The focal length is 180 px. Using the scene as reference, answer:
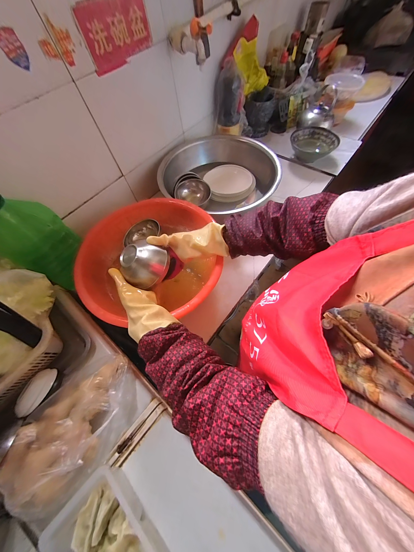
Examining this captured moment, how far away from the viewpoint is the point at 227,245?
0.43 m

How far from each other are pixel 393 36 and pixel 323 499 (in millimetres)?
1808

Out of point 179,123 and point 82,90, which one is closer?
point 82,90

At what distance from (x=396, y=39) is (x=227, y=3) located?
1114 millimetres

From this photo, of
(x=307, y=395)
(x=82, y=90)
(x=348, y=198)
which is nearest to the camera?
(x=307, y=395)

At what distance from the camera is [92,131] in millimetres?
541

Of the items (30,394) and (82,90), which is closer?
(30,394)

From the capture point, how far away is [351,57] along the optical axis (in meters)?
0.89

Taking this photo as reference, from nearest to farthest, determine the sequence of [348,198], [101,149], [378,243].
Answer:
[378,243]
[348,198]
[101,149]

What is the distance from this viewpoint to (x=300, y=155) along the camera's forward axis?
76.2cm

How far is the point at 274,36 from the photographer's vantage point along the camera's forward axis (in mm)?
802

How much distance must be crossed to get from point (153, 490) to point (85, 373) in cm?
26.9

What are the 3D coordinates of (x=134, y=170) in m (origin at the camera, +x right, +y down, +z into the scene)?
(-0.271, -0.393, 0.677)

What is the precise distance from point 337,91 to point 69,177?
1105 mm

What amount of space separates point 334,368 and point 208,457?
0.537ft

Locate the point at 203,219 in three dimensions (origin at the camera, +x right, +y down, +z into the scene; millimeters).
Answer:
(-10, -184, 585)

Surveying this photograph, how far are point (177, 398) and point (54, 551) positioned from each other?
32.2 centimetres

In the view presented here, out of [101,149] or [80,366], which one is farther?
[101,149]

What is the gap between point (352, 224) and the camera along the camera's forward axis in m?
0.24

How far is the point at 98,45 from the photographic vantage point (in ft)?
1.45

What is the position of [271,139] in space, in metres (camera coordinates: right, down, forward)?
(0.320, -0.675, 0.896)

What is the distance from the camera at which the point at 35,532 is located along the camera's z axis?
0.31m

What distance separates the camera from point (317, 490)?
0.13 m
